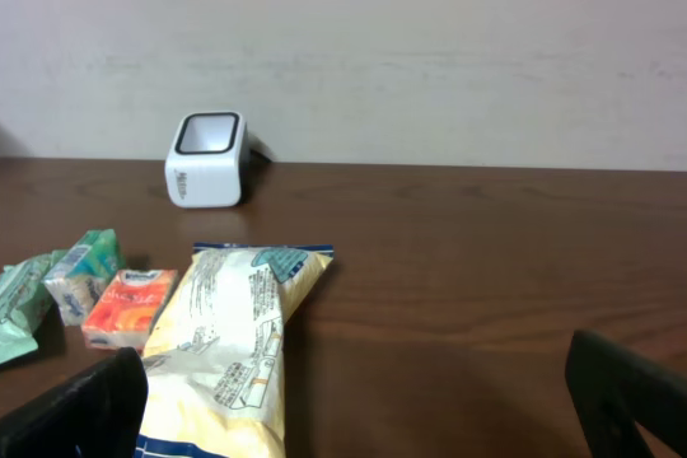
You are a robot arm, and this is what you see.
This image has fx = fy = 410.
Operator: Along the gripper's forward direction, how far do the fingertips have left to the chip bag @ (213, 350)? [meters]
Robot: approximately 0.135 meters
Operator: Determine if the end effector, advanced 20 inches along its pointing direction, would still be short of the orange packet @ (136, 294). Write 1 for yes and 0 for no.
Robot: 0
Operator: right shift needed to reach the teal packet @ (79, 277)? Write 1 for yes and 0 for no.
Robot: 0
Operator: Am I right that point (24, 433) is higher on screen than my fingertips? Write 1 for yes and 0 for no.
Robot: 0
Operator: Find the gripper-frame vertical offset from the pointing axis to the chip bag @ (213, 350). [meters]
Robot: down by 0.111 meters
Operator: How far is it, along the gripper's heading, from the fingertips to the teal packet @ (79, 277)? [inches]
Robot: approximately 8.0 inches
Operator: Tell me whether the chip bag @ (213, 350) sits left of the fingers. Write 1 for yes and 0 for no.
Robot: 1
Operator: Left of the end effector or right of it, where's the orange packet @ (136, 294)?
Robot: left
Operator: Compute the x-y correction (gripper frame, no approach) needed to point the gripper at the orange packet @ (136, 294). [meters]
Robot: left by 0.169 meters and down by 0.115 meters
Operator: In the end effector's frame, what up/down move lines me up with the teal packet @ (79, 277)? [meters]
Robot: down by 0.099 meters
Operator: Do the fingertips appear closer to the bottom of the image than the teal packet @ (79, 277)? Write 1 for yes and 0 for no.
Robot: 1
